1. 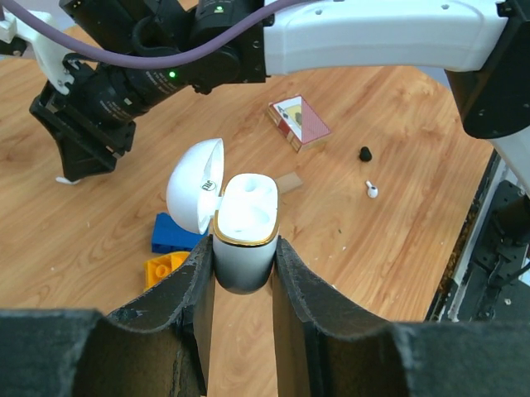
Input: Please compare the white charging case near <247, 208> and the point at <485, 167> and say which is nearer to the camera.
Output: white charging case near <247, 208>
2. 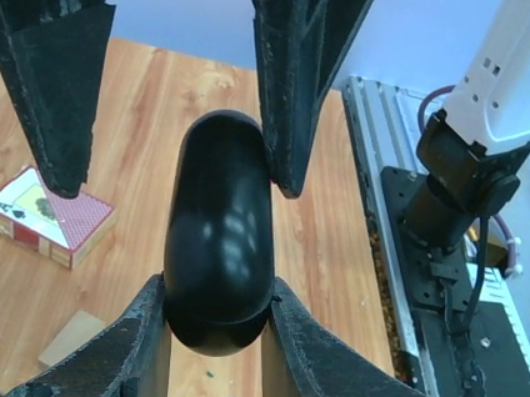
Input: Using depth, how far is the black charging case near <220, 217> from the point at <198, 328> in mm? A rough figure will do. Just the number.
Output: 24
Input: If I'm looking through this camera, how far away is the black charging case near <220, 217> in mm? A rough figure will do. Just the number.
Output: 118
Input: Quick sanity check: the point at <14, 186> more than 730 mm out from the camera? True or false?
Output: false
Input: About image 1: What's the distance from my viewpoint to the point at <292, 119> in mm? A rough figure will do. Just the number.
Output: 573
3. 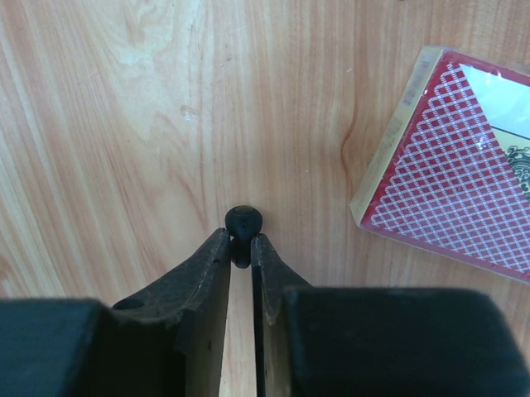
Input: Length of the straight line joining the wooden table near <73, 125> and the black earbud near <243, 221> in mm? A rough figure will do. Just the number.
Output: 82
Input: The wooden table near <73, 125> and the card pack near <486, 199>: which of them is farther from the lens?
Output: wooden table
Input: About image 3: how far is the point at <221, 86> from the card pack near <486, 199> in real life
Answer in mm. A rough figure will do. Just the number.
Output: 103
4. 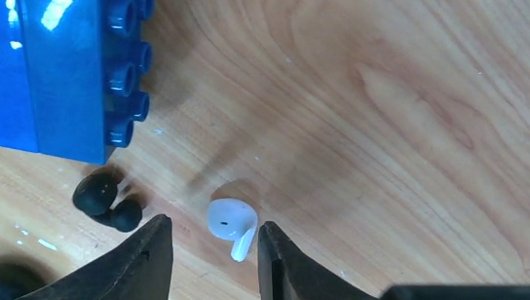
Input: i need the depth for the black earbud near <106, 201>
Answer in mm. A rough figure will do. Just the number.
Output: 145
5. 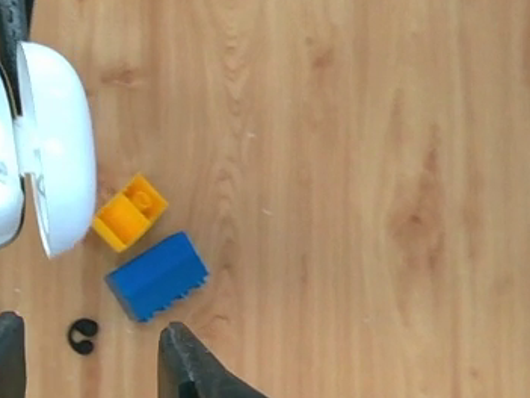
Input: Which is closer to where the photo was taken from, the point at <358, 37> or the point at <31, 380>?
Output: point at <31, 380>
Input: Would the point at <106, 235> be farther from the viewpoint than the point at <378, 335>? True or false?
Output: false
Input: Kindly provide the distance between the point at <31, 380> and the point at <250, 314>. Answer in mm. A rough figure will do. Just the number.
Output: 181
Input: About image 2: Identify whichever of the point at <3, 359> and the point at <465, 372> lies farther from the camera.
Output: point at <465, 372>
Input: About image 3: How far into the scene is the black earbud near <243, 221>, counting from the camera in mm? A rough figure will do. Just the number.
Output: 148
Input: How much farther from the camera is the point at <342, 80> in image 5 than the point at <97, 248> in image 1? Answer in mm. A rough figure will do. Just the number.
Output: 185
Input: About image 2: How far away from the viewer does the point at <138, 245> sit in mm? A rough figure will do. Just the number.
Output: 468
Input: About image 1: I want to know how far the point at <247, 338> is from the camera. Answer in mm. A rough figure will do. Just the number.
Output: 409
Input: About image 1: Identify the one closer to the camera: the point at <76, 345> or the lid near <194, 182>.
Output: point at <76, 345>
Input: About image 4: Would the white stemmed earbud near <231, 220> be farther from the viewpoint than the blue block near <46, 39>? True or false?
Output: true
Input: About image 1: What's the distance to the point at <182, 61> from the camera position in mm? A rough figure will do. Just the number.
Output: 277
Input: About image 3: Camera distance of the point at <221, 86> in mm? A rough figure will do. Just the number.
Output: 135
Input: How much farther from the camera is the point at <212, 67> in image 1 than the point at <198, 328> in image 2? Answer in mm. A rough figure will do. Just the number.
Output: 180
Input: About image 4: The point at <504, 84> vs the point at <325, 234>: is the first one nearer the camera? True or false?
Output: true
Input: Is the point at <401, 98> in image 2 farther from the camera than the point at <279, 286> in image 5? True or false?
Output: true
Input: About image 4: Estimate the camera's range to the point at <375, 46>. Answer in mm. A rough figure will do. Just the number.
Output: 124
